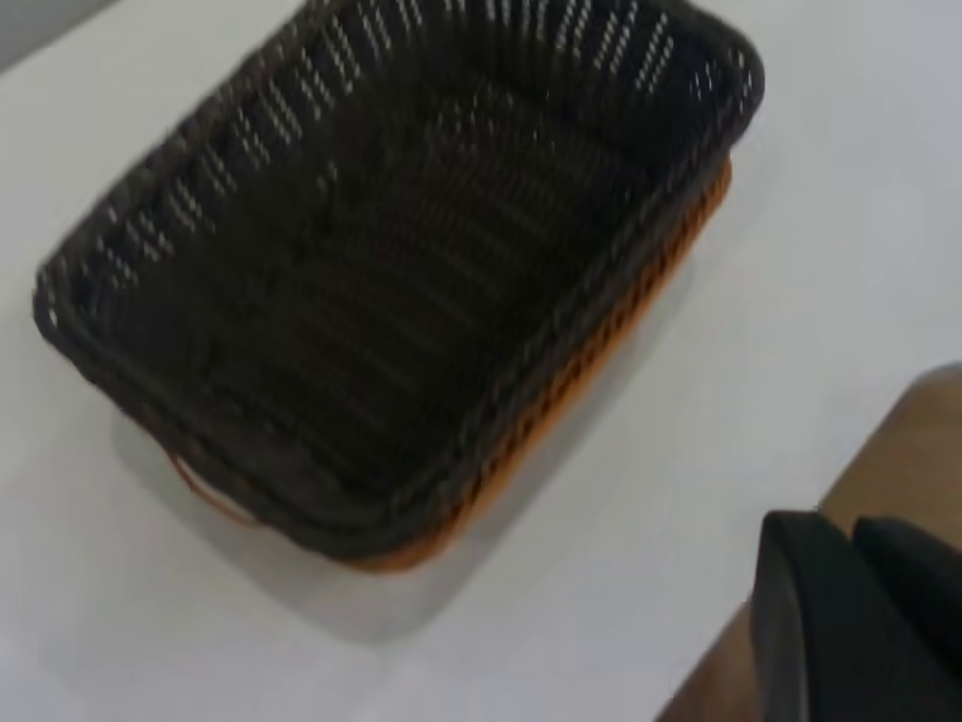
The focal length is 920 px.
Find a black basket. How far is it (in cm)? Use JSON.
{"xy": [406, 256], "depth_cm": 52.4}
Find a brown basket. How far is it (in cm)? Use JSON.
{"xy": [502, 459], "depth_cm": 39.6}
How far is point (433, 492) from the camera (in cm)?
36.3
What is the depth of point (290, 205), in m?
0.519
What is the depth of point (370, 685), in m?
0.423
